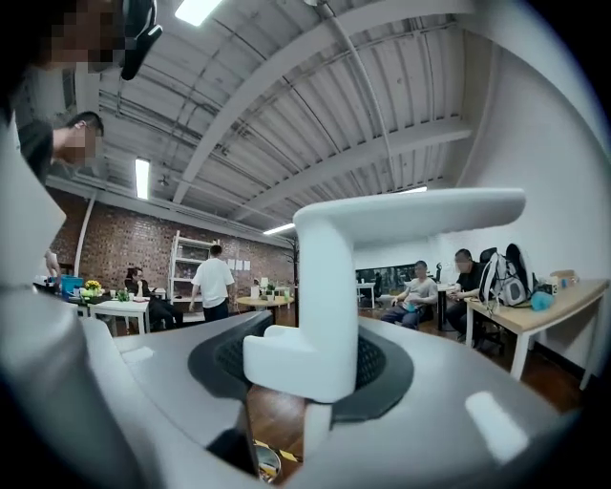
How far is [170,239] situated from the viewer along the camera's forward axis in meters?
2.784

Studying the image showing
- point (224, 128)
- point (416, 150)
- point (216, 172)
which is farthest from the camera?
point (216, 172)

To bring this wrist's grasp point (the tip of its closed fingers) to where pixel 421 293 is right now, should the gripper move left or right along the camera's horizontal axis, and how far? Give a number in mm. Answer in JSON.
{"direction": "right", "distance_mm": 1695}

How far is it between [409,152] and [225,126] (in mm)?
2756

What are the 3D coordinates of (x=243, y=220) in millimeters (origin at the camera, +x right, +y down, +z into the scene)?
(-1834, -674, 4377)

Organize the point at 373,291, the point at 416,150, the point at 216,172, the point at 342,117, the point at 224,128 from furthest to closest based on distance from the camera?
the point at 373,291, the point at 216,172, the point at 416,150, the point at 342,117, the point at 224,128

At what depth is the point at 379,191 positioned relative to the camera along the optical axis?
123.33 inches

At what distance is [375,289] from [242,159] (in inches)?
201.01

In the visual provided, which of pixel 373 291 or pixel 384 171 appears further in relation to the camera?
pixel 373 291

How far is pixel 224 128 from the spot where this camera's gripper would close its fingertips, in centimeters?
190.3

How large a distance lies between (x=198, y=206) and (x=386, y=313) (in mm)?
4863

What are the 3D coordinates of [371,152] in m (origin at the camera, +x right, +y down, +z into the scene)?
(1.015, -1.286, 1.767)

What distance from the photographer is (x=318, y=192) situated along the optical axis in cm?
325.3

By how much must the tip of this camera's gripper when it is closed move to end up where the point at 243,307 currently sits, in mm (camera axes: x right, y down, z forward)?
(-1769, 1976, 3938)

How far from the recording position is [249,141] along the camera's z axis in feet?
5.982

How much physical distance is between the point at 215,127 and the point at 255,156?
965 millimetres

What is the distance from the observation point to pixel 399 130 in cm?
150.6

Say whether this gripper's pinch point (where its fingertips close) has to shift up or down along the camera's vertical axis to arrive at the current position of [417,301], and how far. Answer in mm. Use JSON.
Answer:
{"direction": "down", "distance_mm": 756}

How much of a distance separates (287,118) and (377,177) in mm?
2090

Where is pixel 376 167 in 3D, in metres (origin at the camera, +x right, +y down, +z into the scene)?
(1.422, -1.398, 2.377)

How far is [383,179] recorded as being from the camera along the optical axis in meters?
2.684

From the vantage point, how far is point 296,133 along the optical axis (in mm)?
1760

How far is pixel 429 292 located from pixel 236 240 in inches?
188.06

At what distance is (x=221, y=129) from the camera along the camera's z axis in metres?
1.227

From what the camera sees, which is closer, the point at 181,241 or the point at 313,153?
the point at 313,153

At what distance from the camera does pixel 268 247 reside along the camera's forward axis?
17.523 ft

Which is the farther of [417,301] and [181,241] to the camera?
[181,241]
